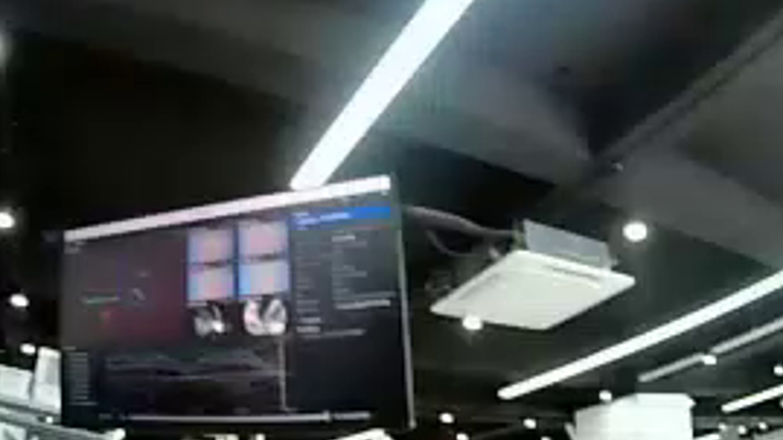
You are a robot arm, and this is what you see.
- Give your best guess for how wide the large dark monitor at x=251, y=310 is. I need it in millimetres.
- about 329 mm
